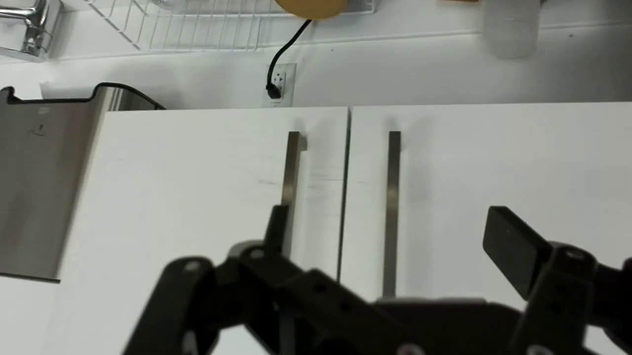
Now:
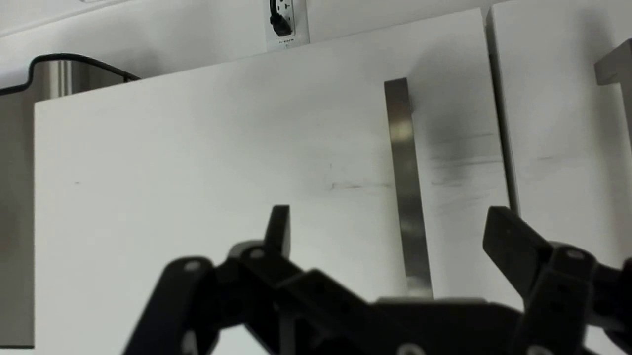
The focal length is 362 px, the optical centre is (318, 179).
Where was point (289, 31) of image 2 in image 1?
[279, 96]
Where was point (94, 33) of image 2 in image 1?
[138, 71]
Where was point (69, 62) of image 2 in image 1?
[122, 89]
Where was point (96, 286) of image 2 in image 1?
[115, 221]
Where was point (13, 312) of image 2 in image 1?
[36, 251]
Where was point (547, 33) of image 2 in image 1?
[373, 124]
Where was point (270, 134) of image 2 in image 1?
[234, 151]
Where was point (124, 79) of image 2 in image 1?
[155, 107]
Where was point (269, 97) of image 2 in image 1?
[238, 131]
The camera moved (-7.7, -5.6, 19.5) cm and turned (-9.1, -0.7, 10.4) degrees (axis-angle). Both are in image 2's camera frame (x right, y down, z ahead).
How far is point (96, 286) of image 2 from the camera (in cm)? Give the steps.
In image 1: (115, 221)
Lens distortion: small
With the camera's turn undone = (115, 221) rotated by (9.1, 0.7, -10.4) degrees = (129, 198)
Parallax in y = 198 − 286 = -88 px
Pixels from centre = 198 − 179 = 19 px
Depth = (focal length × move down − pixels from centre × move ahead) ÷ parallax = (362 × (-5.6) − 19 × 19.5) ÷ (-88) = (-2027.2 − 370.5) ÷ (-88) = -2397.7 ÷ (-88) = 27.2 cm
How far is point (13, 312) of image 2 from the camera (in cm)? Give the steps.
In image 1: (36, 251)
Lens distortion: small
With the camera's turn undone = (36, 251) rotated by (9.1, 0.7, -10.4) degrees = (63, 240)
Parallax in y = 240 − 312 = -72 px
Pixels from centre = 240 − 179 = 61 px
Depth = (focal length × move down − pixels from centre × move ahead) ÷ parallax = (362 × (-5.6) − 61 × 19.5) ÷ (-72) = (-2027.2 − 1189.5) ÷ (-72) = -3216.7 ÷ (-72) = 44.7 cm
